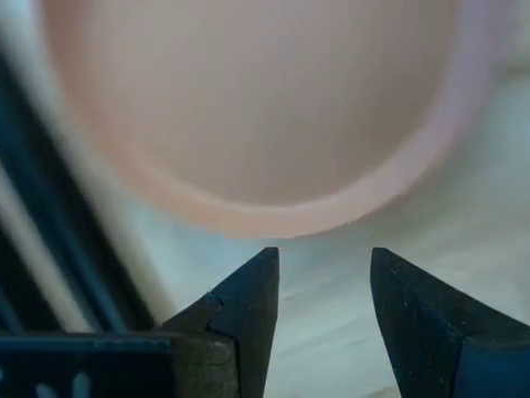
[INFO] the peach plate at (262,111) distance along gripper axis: 6.8cm
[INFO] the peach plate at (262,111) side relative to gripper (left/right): left
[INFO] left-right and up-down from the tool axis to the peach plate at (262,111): 2.6cm left, 3.9cm up
